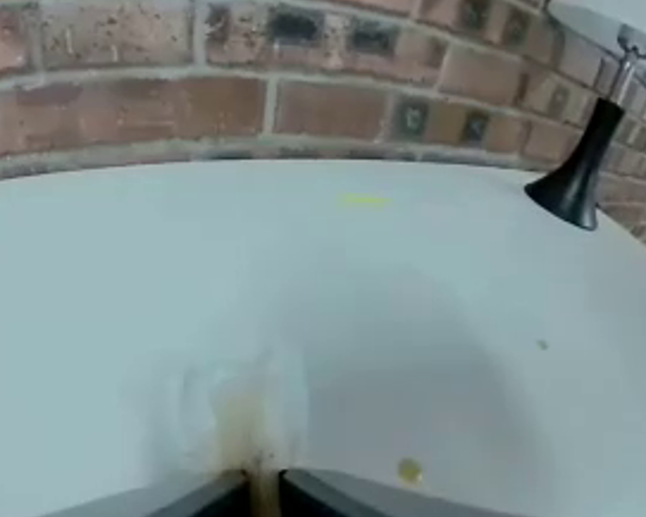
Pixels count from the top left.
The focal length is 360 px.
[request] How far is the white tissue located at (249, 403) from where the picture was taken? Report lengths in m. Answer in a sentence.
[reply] The distance from the camera to the white tissue located at (249, 403) is 0.129 m.
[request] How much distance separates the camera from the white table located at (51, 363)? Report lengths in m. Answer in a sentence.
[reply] The image puts the white table located at (51, 363) at a depth of 0.118 m.
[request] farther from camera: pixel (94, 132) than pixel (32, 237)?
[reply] Yes.
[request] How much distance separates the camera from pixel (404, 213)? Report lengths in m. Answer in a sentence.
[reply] The depth of pixel (404, 213) is 0.293 m.
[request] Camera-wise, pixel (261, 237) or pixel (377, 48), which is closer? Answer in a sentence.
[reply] Looking at pixel (261, 237) and pixel (377, 48), what sits nearer the lens is pixel (261, 237).
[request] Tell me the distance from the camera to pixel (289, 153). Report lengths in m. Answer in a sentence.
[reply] The distance between the lens and pixel (289, 153) is 0.340 m.
